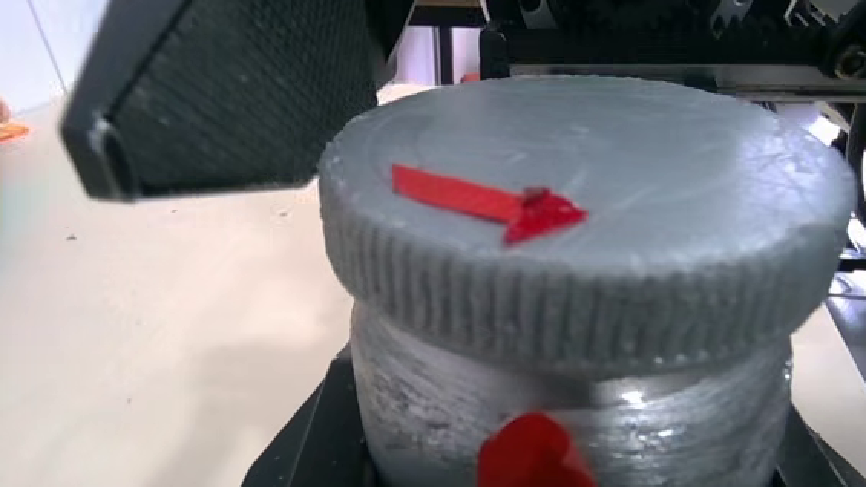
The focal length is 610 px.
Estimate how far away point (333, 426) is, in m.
0.067
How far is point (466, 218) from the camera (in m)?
0.054
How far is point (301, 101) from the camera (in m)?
0.071
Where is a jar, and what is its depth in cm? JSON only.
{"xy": [652, 412], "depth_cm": 5.3}
